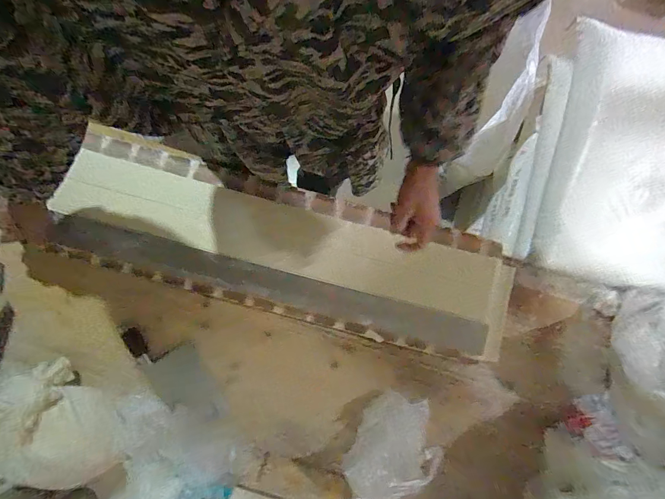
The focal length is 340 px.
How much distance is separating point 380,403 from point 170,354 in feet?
1.51

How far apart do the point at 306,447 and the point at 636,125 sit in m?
1.09

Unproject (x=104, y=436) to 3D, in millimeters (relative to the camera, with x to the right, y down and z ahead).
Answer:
(-437, 359, 650)

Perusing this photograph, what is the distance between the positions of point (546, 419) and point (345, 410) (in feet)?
1.43

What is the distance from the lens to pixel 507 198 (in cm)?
108.0

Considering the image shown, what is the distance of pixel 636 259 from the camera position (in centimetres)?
77.4

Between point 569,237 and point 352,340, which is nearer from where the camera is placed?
point 352,340

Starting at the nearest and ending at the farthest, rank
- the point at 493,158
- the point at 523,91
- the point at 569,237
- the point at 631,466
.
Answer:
1. the point at 631,466
2. the point at 569,237
3. the point at 523,91
4. the point at 493,158

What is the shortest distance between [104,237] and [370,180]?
0.58m

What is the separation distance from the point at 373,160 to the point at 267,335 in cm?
44.0

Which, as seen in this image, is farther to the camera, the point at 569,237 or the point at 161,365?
the point at 569,237

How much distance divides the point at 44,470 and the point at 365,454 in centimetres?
56.5

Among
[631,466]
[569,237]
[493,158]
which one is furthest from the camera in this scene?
[493,158]

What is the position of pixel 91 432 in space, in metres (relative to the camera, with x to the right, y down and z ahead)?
(-0.455, 0.346, 0.640)

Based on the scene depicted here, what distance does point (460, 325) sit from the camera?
716 millimetres

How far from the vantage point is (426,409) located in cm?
72.8

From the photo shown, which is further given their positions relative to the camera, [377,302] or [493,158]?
[493,158]

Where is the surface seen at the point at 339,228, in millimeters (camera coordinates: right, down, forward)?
(16, -46, 745)

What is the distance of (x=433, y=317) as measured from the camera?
2.391ft

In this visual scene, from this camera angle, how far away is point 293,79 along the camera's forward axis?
12.62 inches

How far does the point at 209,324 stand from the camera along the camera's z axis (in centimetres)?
75.5

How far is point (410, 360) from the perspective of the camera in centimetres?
73.4

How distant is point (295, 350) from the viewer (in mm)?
743
